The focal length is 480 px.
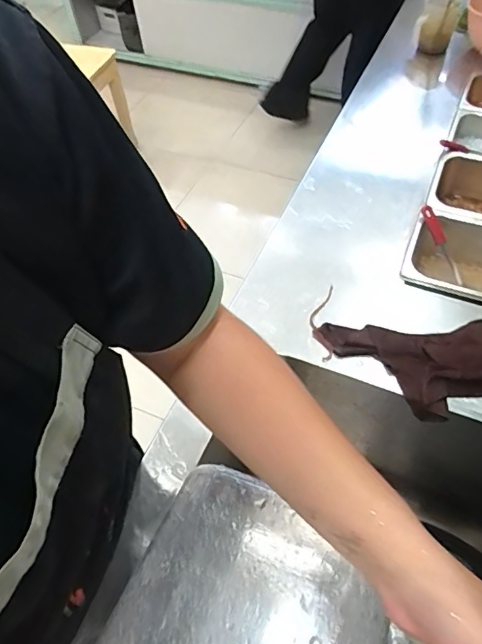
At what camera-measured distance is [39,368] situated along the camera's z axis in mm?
224

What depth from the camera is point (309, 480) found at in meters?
0.33

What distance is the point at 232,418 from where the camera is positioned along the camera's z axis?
0.36 meters

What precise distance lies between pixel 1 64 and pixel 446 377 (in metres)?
0.54

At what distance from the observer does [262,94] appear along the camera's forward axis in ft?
8.51

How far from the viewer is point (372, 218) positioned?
2.492ft

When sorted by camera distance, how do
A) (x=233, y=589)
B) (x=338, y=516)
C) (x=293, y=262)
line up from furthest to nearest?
1. (x=293, y=262)
2. (x=233, y=589)
3. (x=338, y=516)

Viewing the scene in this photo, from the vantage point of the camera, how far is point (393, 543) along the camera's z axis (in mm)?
292

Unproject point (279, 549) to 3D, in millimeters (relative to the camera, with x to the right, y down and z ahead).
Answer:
(31, 183, 390)

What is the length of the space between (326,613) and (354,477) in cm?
12.4

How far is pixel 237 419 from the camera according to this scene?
35.8cm

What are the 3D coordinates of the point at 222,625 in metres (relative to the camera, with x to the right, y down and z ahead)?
(-0.013, 0.223, 0.356)

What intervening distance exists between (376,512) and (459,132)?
2.972 feet

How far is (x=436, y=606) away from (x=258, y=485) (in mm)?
188

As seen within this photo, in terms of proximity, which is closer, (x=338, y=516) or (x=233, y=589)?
(x=338, y=516)

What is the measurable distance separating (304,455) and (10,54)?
0.909 ft

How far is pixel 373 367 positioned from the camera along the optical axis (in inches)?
24.26

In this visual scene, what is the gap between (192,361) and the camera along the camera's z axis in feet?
1.22

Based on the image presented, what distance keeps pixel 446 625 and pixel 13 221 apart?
29.7 centimetres

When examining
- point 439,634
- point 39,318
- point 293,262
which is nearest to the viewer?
point 39,318

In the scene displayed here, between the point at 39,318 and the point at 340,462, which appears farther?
the point at 340,462

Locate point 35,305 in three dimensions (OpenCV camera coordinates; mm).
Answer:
(-93, -7, 219)

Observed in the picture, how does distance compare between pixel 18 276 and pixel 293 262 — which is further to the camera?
pixel 293 262
